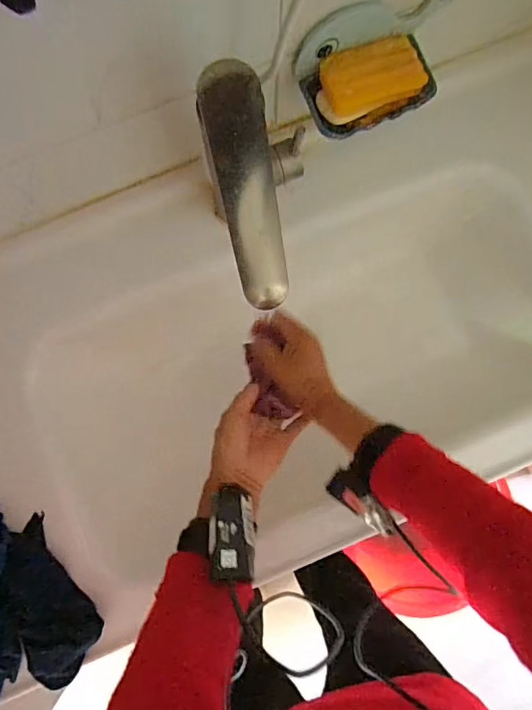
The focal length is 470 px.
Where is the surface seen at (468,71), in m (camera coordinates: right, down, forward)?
(0.246, -0.344, 0.566)

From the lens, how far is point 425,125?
1.990 feet

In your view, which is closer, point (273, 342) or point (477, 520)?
point (477, 520)

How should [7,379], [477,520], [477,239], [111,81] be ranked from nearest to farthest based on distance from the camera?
[477,520], [111,81], [7,379], [477,239]

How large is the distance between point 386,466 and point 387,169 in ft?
1.38

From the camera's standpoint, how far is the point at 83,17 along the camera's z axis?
1.164ft

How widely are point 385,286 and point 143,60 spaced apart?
0.41 metres

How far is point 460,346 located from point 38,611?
0.59 metres

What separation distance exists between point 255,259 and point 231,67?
0.14m

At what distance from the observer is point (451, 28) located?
0.66 meters

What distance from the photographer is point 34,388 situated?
21.67 inches

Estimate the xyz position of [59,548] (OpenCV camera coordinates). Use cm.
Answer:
(-23.0, 21.5, 52.0)

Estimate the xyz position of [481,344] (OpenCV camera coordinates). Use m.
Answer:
(0.285, -0.014, 0.615)

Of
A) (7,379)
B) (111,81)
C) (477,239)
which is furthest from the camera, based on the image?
(477,239)

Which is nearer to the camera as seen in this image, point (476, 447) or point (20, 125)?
point (20, 125)

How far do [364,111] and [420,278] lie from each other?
257 millimetres

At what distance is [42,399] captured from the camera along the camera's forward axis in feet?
1.81

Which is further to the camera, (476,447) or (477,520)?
(476,447)

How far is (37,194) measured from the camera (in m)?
0.50

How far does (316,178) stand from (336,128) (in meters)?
0.16

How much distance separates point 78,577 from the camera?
51.3 centimetres

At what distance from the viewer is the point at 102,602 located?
50.6 centimetres

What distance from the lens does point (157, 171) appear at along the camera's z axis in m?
0.55
